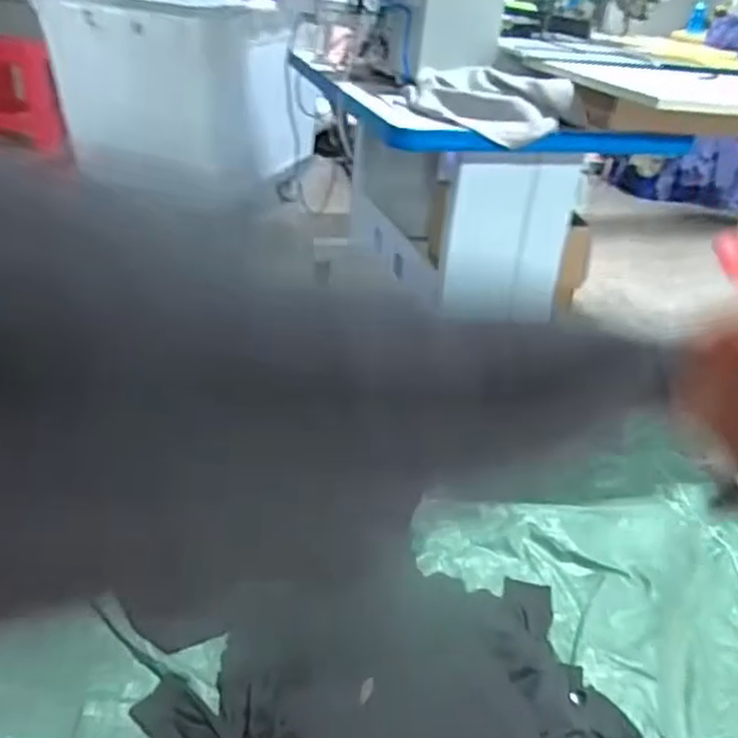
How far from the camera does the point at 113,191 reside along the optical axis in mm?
2152

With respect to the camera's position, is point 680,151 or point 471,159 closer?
point 680,151

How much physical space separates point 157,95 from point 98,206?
1.352 feet

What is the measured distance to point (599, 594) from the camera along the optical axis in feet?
3.958

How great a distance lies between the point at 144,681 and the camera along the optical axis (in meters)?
1.011

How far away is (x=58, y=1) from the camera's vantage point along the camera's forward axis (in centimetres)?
186.6

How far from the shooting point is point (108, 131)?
2062 millimetres

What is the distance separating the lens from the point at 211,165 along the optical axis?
85.56 inches

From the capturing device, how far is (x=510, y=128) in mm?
1160

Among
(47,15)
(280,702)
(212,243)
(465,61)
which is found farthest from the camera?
(212,243)

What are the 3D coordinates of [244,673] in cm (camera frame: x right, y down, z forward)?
(-19.1, 46.8, 103.9)

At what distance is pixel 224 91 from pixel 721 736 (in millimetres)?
1998

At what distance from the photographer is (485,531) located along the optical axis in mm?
1314

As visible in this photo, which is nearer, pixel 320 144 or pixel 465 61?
pixel 465 61

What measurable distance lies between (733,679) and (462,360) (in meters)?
0.802

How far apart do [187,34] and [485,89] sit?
113.8 cm

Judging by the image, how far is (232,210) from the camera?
2.245m

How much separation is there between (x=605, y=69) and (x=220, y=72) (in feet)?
3.898

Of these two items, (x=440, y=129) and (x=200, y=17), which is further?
(x=200, y=17)

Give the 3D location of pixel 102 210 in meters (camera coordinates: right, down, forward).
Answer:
(-0.867, -0.514, 2.199)

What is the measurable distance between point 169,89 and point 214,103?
0.451ft

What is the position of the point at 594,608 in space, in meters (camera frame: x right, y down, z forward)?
(0.396, 0.420, 1.185)

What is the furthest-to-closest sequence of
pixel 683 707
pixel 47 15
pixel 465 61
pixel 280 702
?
1. pixel 47 15
2. pixel 465 61
3. pixel 683 707
4. pixel 280 702
